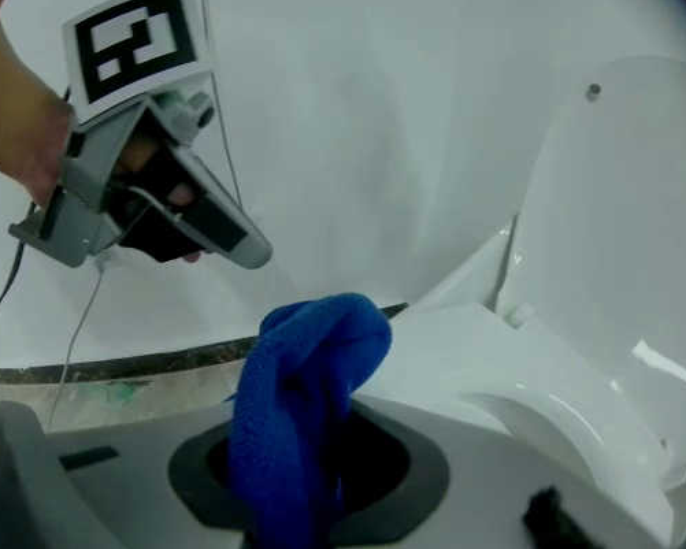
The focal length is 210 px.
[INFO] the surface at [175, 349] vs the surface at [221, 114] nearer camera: The surface at [221, 114]
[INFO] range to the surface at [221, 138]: 33.4 cm
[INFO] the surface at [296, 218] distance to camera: 49.4 cm
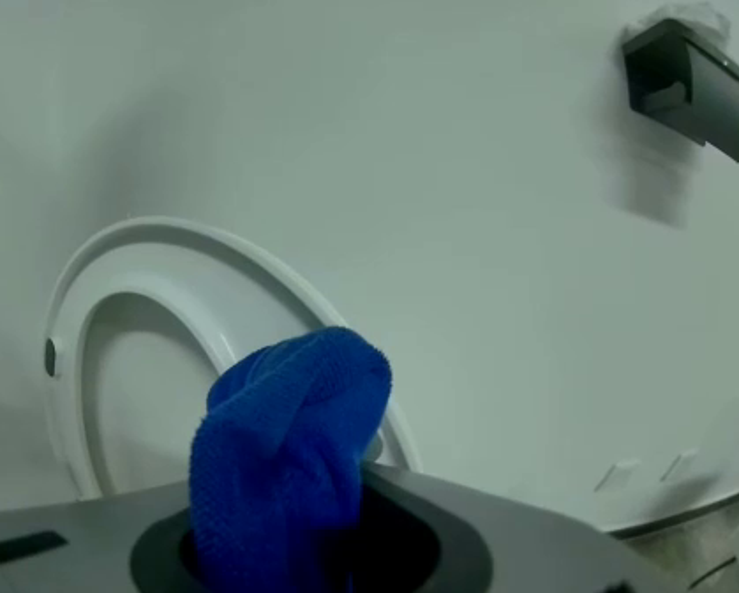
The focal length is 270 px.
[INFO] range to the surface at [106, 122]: 30.3 cm
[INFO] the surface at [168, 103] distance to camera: 29.6 cm
